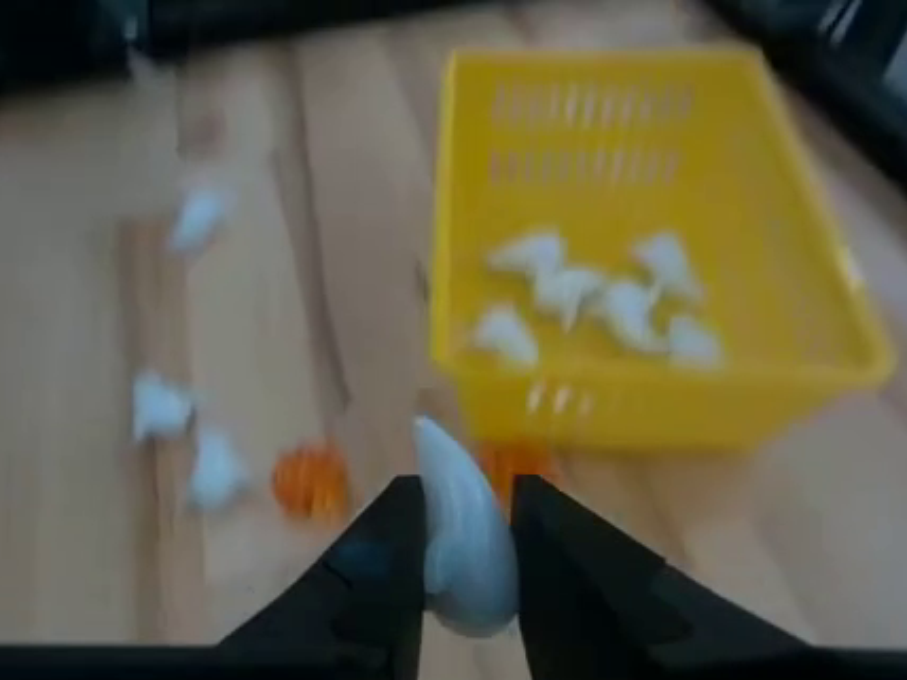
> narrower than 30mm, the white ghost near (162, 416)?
yep
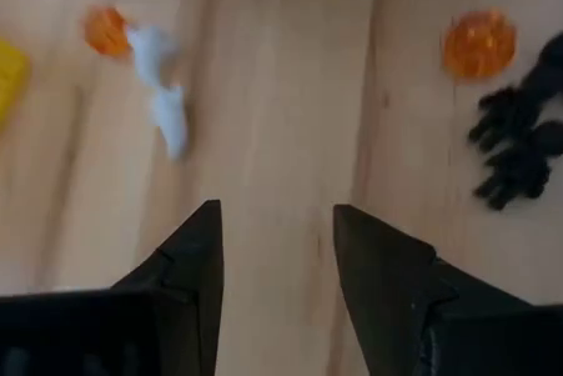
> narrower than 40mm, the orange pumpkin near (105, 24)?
yep
